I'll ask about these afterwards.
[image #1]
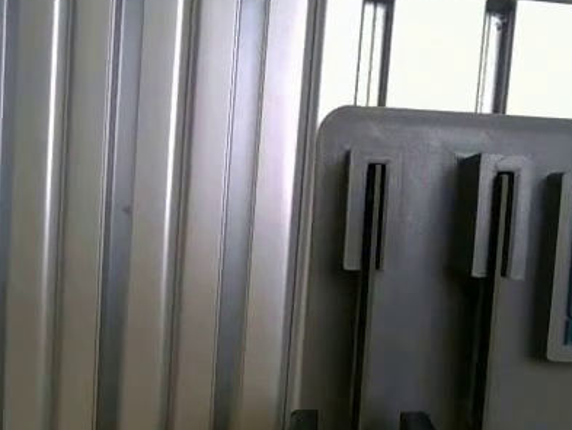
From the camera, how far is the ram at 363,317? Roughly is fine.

That's 0.17 meters.

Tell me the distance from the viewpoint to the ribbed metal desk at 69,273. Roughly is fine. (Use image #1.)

Depth: 0.19 meters.

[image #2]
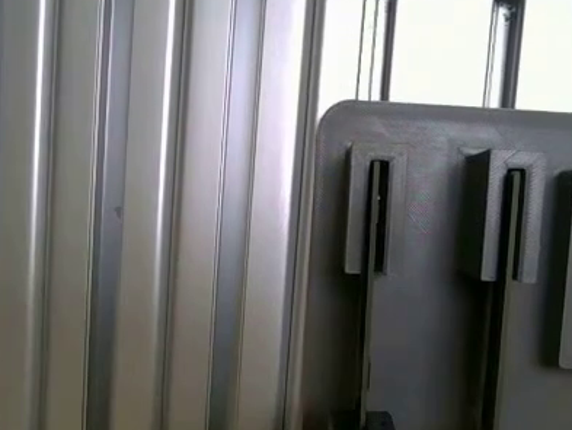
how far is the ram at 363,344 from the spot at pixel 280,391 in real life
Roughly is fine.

Just about 0.04 meters.

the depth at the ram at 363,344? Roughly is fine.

It's 0.16 meters away.

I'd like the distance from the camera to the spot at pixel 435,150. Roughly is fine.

0.17 meters or so.

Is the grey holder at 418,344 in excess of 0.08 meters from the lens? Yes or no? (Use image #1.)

Yes.

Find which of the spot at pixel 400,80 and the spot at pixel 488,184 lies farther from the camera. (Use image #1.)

The spot at pixel 400,80 is further away.

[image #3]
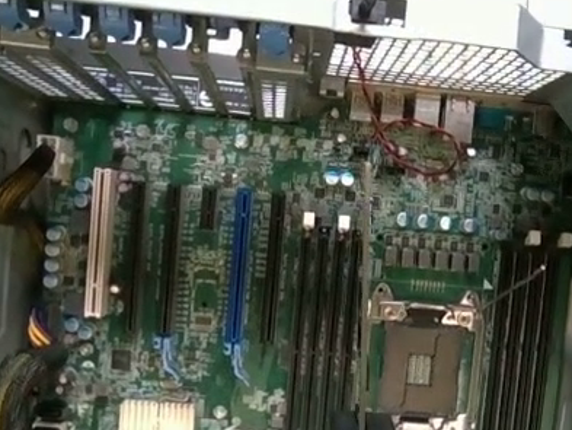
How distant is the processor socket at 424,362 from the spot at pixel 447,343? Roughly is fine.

Close to 0.02 meters.

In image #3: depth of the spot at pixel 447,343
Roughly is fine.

That's 0.35 meters.

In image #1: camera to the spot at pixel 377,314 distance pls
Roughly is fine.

Approximately 0.18 meters.

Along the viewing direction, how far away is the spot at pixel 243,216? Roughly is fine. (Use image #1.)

It's about 0.19 meters away.

